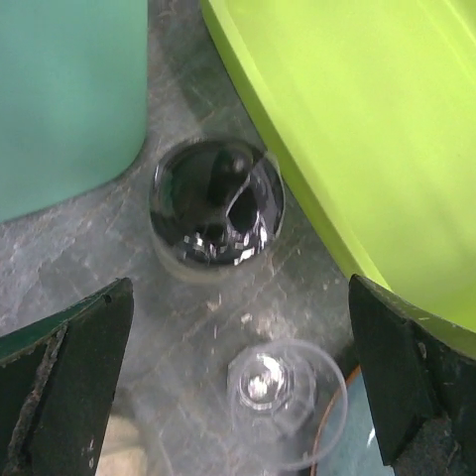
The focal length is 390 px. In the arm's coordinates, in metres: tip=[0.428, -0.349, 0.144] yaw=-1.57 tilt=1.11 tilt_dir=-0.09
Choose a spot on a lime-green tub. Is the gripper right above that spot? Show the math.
Lime-green tub: pixel (406, 113)
Where the gripper would land: (209, 309)
Gap right in the image ≈ 0.163 m
Gap up in the image ≈ 0.164 m
Image right, in the arm's axes = (cos(yaw), sin(yaw)) = (cos(-1.57), sin(-1.57)) = (0.001, -1.000)
Image up, in the arm's axes = (-sin(yaw), cos(yaw)) = (1.000, 0.001)
Move = gap right * image right + gap up * image up = 0.163 * (0.001, -1.000) + 0.164 * (1.000, 0.001) = (0.164, -0.163) m
Goal = tip + move = (0.428, -0.349) + (0.164, -0.163) = (0.592, -0.512) m
Length of the move = sqrt(0.164^2 + (-0.163)^2) = 0.231 m
Lined up (within 0.02 m)? 0.231 >= 0.02, so no
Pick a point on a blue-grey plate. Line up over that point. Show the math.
Blue-grey plate: pixel (355, 456)
Where the gripper would land: (209, 309)
Gap right in the image ≈ 0.098 m
Gap up in the image ≈ -0.097 m
Image right, in the arm's axes = (cos(yaw), sin(yaw)) = (cos(-1.57), sin(-1.57)) = (0.001, -1.000)
Image up, in the arm's axes = (-sin(yaw), cos(yaw)) = (1.000, 0.001)
Move = gap right * image right + gap up * image up = 0.098 * (0.001, -1.000) + (-0.097) * (1.000, 0.001) = (-0.097, -0.098) m
Goal = tip + move = (0.428, -0.349) + (-0.097, -0.098) = (0.331, -0.447) m
Length of the move = sqrt((-0.097)^2 + (-0.098)^2) = 0.138 m
Lined up already (within 0.02 m)? 0.138 >= 0.02, so no
